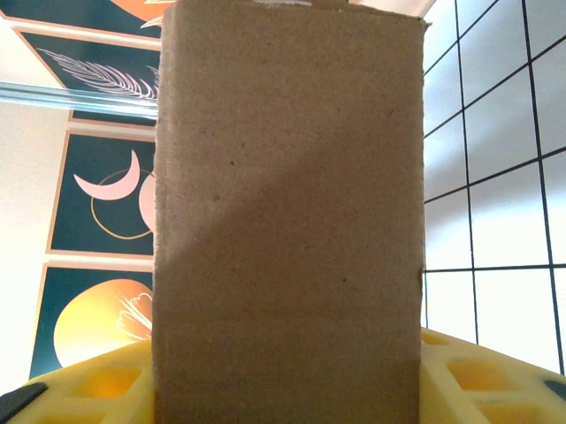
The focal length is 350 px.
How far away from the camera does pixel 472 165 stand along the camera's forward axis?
1.363ft

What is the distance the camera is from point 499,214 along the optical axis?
0.369m

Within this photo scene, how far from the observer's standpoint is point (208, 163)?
64 millimetres

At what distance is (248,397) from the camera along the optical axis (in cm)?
6.5

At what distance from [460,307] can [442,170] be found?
0.596ft

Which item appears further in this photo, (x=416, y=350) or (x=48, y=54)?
(x=48, y=54)

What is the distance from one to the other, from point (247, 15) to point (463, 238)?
428 mm

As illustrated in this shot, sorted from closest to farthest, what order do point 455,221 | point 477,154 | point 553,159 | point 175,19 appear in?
point 175,19 < point 553,159 < point 477,154 < point 455,221

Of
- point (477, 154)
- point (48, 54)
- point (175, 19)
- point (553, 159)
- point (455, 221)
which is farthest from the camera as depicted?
point (48, 54)

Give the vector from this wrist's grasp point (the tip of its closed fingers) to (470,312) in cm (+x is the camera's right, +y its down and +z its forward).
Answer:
(21.5, 7.7, 30.8)

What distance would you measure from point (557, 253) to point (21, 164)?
1.080m

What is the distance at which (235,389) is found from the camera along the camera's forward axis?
0.211 ft

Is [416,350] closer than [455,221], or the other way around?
[416,350]

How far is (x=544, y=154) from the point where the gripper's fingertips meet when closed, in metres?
0.343

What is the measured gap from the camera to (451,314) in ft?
1.424

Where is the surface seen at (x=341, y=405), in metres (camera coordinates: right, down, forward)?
(0.011, 0.036, 0.066)

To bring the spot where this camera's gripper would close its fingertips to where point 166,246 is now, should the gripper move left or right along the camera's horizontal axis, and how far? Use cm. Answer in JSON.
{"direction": "left", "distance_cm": 2.3}

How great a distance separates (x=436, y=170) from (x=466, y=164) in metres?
0.063

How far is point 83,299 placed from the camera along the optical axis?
0.842 metres

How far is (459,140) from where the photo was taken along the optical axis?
0.443 meters

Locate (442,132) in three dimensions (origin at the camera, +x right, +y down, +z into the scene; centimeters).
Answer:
(22.1, -11.6, 48.1)

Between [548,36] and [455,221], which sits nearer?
[548,36]

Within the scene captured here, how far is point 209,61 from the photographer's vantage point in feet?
0.211

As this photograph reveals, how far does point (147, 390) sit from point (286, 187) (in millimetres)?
44

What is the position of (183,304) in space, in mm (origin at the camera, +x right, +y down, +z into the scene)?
(-18, 16, 64)

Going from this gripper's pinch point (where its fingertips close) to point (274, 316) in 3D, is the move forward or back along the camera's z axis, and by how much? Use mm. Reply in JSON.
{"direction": "back", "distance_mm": 28}

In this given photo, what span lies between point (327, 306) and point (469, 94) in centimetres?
45.8
